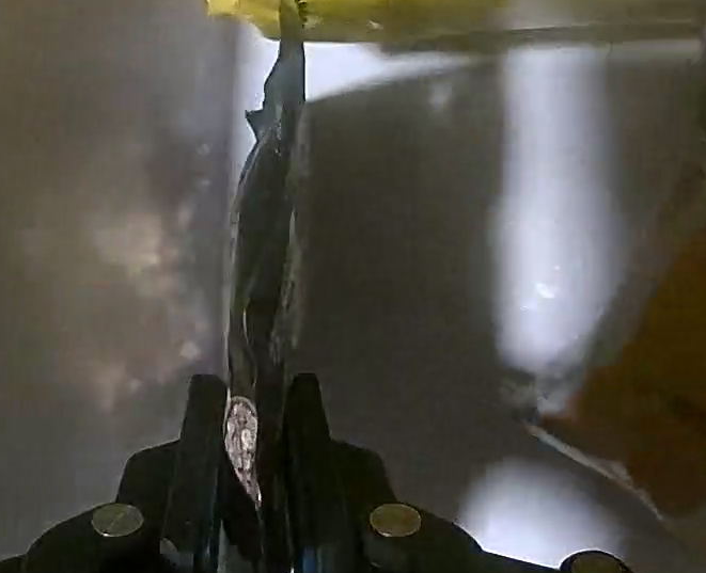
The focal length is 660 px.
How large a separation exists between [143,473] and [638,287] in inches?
4.25

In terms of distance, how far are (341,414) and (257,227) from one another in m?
0.090

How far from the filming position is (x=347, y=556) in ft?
0.253

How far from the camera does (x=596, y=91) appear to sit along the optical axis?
0.460ft

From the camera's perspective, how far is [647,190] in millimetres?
137

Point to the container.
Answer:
(72, 47)

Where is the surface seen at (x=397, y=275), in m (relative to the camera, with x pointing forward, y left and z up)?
(0.168, -0.011, 0.003)

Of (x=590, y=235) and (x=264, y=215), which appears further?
(x=590, y=235)

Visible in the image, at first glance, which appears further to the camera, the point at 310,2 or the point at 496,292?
the point at 496,292

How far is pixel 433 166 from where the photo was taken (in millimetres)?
161

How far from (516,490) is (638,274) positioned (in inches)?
2.44

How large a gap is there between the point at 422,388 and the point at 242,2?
0.341ft

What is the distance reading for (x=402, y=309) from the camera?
16.9 cm

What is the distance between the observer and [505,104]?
151mm

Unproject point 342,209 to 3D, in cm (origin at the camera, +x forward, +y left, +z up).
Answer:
(17.3, 0.3, 2.0)

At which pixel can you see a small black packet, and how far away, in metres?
(269,218), 0.101 metres

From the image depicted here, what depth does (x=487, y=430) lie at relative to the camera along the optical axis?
16.2 cm

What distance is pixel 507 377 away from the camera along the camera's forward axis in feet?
0.519
